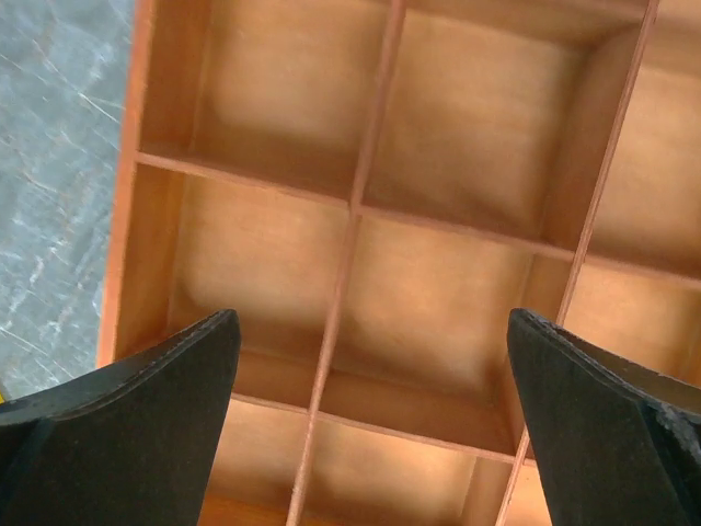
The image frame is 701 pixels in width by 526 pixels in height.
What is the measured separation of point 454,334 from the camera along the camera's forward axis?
22.4 centimetres

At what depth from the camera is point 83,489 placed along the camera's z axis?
73 mm

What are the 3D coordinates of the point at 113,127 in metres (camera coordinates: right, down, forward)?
(-0.108, -0.062, 0.223)

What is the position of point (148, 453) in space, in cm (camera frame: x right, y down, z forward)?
(-3.9, 3.7, 9.3)

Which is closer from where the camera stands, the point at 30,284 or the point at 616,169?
the point at 616,169

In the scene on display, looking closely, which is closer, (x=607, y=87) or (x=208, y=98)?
(x=607, y=87)

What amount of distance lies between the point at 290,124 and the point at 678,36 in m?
0.152

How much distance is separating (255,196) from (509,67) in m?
0.125

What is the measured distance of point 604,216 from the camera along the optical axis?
0.207m

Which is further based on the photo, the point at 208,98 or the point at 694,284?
the point at 208,98

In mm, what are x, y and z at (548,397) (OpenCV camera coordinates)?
(49, 33, 113)

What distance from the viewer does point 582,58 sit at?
0.639 feet

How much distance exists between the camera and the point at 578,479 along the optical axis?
9.6 centimetres

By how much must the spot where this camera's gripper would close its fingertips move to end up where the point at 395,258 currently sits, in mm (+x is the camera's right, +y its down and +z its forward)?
(14, -20, 69)

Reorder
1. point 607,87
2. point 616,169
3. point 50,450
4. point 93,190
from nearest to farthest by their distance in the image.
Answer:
point 50,450 → point 607,87 → point 616,169 → point 93,190

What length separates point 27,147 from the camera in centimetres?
22.9

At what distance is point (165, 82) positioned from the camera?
18.4cm

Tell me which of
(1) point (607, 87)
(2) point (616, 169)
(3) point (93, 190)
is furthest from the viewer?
(3) point (93, 190)

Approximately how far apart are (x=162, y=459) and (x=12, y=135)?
20.3cm

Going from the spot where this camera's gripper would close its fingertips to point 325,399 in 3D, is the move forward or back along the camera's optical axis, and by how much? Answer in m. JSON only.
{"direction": "forward", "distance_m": 0.049}

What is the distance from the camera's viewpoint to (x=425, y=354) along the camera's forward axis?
0.743ft

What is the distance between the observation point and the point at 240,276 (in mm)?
226

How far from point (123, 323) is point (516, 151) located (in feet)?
0.590

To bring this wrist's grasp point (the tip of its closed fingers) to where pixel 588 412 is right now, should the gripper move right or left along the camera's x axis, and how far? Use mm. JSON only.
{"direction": "right", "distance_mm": 40}

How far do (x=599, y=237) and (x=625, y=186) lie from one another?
0.025 meters

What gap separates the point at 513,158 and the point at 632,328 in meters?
0.098

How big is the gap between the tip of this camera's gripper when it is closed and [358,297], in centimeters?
7.4
